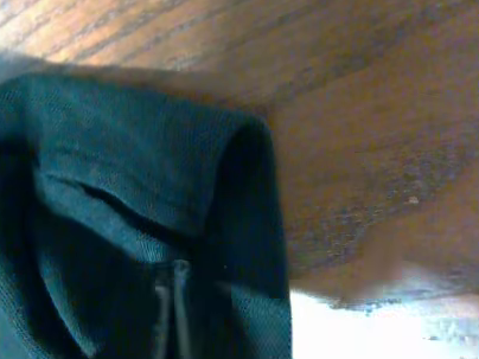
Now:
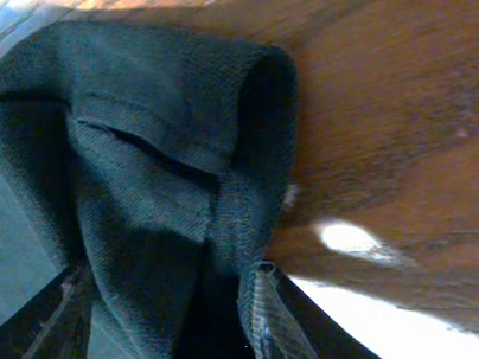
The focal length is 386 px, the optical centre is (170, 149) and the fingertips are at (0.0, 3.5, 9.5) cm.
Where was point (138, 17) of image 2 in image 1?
[111, 73]
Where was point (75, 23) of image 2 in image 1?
[46, 76]
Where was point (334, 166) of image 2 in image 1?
[300, 226]
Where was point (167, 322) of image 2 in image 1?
out of view
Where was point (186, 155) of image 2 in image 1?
[159, 215]
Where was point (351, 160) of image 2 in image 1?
[316, 221]
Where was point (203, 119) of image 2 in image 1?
[178, 180]
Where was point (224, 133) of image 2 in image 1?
[200, 196]
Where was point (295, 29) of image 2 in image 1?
[265, 97]
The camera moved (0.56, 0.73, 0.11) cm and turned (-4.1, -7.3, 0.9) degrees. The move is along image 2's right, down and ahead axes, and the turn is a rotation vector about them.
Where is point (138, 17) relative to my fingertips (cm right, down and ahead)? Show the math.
In image 1: (111, 73)
Lens distortion: small
Corrected for the turn = (111, 73) rotated by (4.1, 7.3, -0.9) degrees = (159, 45)
Shift in y = 45 − 17 = 28 px
Pixels from centre = 45 − 149 = -104 px
Depth = (focal length × move down − pixels from centre × move ahead) ÷ shift = (386 × 0.73 − (-104) × 0.11) ÷ 28 = (281.78 − (-11.44)) ÷ 28 = 293.22 ÷ 28 = 10.5 cm
Right of the camera = (x − centre x) × depth ÷ focal length = (138 − 170) × 10.5 ÷ 386 = -0.9 cm
Down from the camera = (y − centre y) × depth ÷ focal length = (17 − 149) × 10.5 ÷ 386 = -3.6 cm
From the fingertips = (right, down, depth) − fingertips = (-0.9, -3.6, 10.5) − (0.0, 3.5, 9.5) = (-0.9, -7.1, 1.0) cm
Between the fingers? no
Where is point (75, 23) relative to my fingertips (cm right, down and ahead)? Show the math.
In image 1: (46, 76)
Lens distortion: small
Corrected for the turn = (46, 76) rotated by (4.1, 7.3, -0.9) degrees = (96, 51)
Shift in y = 51 − 23 = 28 px
Pixels from centre = 51 − 149 = -98 px
Depth = (focal length × move down − pixels from centre × move ahead) ÷ shift = (386 × 0.73 − (-98) × 0.11) ÷ 28 = (281.78 − (-10.78)) ÷ 28 = 292.56 ÷ 28 = 10.4 cm
Right of the camera = (x − centre x) × depth ÷ focal length = (75 − 170) × 10.4 ÷ 386 = -2.6 cm
Down from the camera = (y − centre y) × depth ÷ focal length = (23 − 149) × 10.4 ÷ 386 = -3.4 cm
From the fingertips = (right, down, depth) − fingertips = (-2.6, -3.4, 10.4) − (0.0, 3.5, 9.5) = (-2.6, -6.9, 0.9) cm
Between the fingers? no
